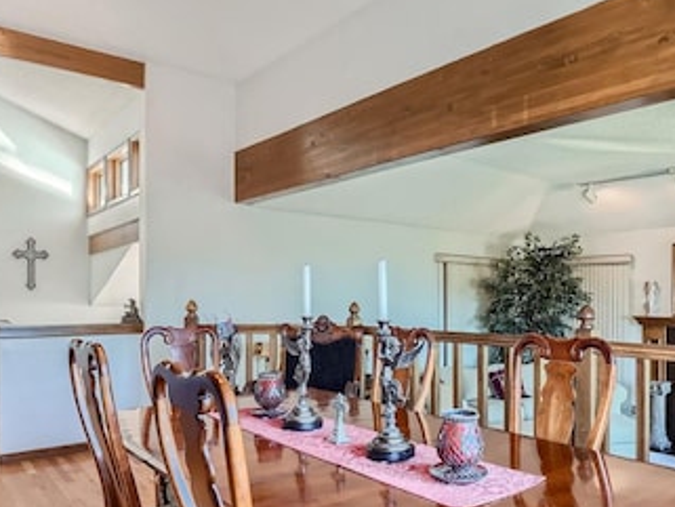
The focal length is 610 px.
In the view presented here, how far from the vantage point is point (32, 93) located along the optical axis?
21.5 feet

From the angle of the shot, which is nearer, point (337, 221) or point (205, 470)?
point (205, 470)

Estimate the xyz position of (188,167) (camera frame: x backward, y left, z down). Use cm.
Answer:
(-501, 113, -64)

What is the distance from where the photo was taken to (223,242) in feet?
16.7

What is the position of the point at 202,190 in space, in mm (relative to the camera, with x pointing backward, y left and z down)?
(-5043, 1030, -470)

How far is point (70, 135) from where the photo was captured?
744 cm

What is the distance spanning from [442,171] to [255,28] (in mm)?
2161

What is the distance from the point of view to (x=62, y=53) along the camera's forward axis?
4.72 meters

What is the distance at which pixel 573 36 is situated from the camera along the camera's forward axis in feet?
8.45

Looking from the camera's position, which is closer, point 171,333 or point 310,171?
point 171,333

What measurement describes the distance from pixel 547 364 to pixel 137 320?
153 inches

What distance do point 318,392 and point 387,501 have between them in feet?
5.52

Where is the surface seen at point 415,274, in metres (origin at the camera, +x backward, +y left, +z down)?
(-6.30, -0.83, 0.24)

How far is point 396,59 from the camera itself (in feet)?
11.9

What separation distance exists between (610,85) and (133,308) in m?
4.34

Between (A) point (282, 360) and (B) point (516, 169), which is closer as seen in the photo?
(A) point (282, 360)

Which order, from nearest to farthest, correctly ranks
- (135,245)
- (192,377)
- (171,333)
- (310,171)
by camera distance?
(192,377) < (171,333) < (310,171) < (135,245)

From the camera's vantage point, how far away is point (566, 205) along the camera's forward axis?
6.75m

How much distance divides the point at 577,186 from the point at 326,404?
15.8 ft

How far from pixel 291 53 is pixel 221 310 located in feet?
6.63

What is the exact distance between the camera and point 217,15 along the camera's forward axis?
418 centimetres

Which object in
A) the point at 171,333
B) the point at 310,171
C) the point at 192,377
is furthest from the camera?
the point at 310,171

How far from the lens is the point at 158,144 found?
493 centimetres
